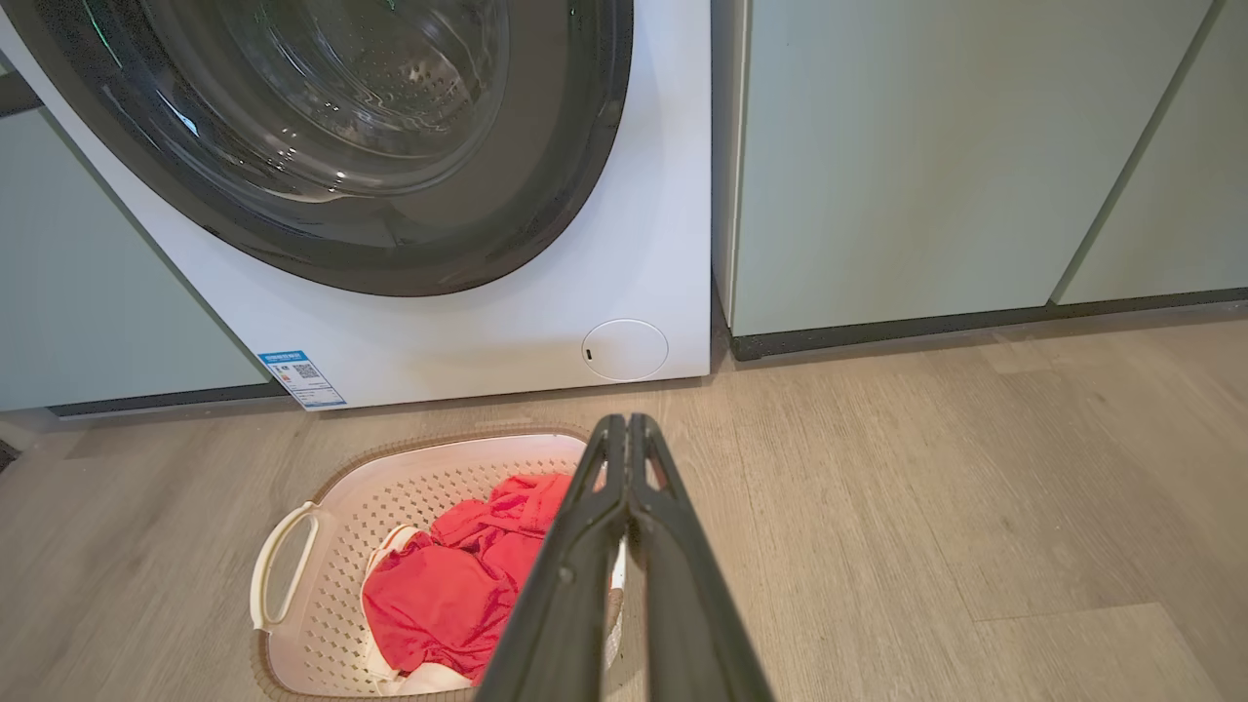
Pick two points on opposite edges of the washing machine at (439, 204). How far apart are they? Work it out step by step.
Physical size ≈ 60.0 cm
Opposite edges: (125, 204), (710, 204)
Apparent size = 710 - 125 = 585 px
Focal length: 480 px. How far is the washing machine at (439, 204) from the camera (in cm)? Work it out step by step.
Distance from the camera = focal length * physical size / apparent size = 480 * 60.0 / 585 = 49.2 cm
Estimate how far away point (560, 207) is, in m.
0.441
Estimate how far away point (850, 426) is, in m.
0.612
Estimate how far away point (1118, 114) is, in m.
0.454
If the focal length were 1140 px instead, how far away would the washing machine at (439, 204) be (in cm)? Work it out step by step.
Distance from the camera = focal length * physical size / apparent size = 1140 * 60.0 / 585 = 116.9 cm
